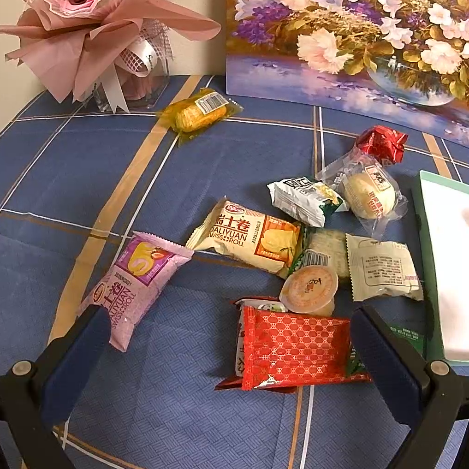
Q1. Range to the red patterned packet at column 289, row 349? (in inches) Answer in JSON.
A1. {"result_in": 7.3}

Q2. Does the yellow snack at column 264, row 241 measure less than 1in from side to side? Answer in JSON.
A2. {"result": false}

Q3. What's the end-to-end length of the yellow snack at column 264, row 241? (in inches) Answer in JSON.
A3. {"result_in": 3.4}

